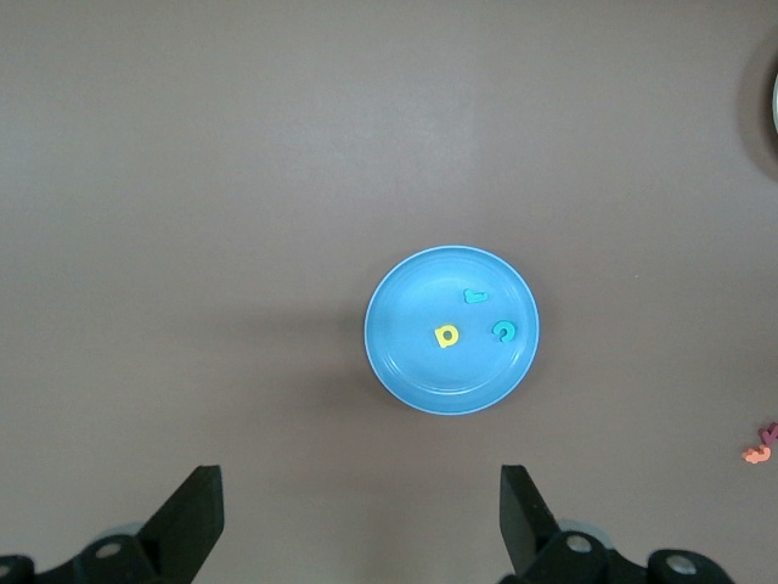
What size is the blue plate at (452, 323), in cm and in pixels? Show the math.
Actual size ≈ 19.8 cm
Edges: (365, 330), (539, 330)
Size in the image = 539 - 365 = 174 px
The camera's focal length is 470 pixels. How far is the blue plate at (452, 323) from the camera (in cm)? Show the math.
Depth = focal length × actual size / size in the image = 470 × 19.8 / 174 = 53.5 cm
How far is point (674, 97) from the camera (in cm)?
51.5
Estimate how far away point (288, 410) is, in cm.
57.4
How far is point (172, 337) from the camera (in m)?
0.56
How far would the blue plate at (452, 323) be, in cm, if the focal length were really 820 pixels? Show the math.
Depth = focal length × actual size / size in the image = 820 × 19.8 / 174 = 93.3 cm
